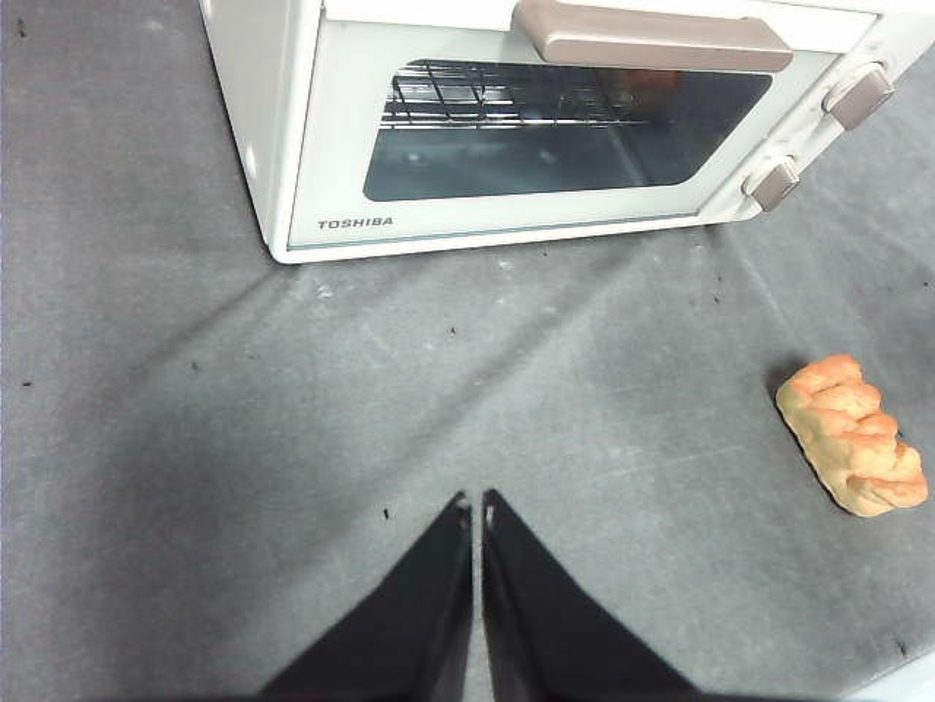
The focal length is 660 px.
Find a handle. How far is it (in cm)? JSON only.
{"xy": [589, 35], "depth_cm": 25.3}
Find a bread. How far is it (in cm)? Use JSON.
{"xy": [871, 471], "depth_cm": 41.3}
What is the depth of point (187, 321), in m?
0.350
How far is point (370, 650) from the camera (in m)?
0.072
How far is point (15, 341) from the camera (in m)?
0.316
